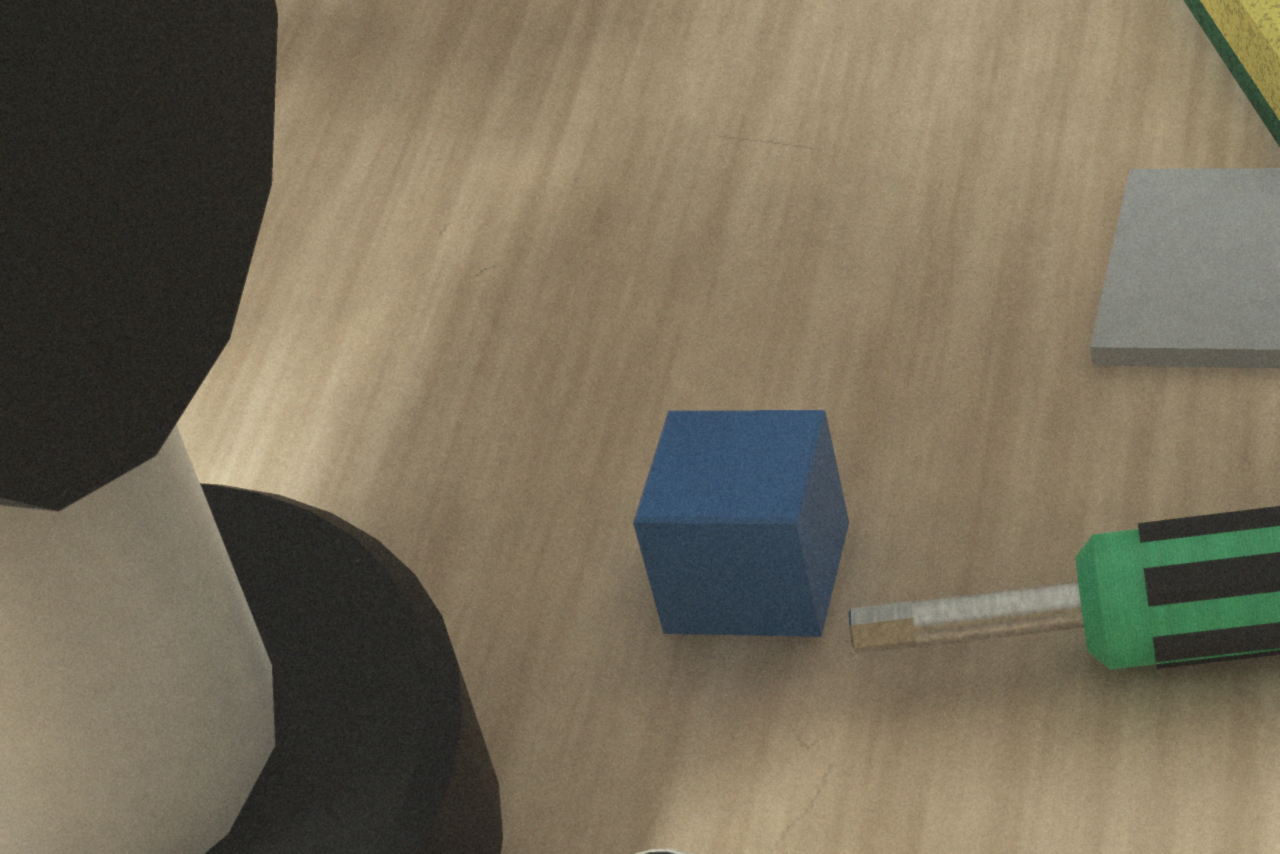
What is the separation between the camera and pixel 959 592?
499mm

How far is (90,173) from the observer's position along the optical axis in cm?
36.6

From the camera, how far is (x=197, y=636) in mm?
430

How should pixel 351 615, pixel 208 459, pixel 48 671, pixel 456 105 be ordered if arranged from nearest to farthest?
pixel 48 671, pixel 351 615, pixel 208 459, pixel 456 105

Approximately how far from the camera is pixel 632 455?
54.1 cm

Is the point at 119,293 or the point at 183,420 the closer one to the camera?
the point at 119,293

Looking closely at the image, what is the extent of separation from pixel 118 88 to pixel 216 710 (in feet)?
0.34

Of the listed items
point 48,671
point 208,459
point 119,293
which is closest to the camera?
point 119,293

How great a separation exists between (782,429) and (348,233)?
14.2 centimetres

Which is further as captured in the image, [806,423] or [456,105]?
[456,105]

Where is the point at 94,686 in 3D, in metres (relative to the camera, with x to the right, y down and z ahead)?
(-0.073, 0.035, 0.413)

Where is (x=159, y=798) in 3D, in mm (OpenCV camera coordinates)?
(-67, 52, 430)

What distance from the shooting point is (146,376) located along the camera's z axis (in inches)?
15.01

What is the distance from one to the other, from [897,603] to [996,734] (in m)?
0.03

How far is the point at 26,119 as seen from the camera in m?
0.35

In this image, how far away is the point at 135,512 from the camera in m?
0.41

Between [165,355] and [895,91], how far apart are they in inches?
9.98

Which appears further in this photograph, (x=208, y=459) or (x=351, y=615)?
(x=208, y=459)

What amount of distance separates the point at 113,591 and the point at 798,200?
21.3 cm

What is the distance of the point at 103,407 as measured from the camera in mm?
373

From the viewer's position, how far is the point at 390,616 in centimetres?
47.0

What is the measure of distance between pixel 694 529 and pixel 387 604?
0.166ft

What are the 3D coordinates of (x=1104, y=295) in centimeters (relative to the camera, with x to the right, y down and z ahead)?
(8.1, -2.3, 54.1)
